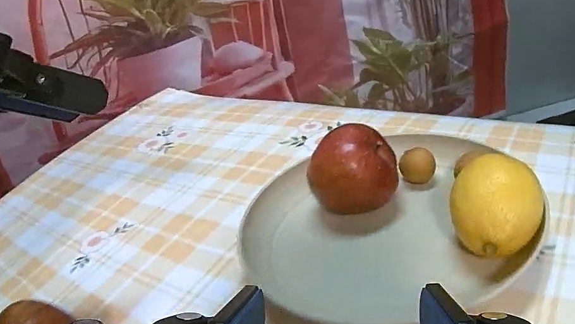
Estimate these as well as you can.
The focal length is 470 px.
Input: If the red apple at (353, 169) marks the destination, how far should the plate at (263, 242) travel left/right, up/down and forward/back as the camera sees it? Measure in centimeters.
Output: Right by 6.0 cm, up by 4.8 cm, back by 1.0 cm
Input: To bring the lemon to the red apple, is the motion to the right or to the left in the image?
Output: Left
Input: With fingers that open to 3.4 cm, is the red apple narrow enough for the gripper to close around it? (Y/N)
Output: N
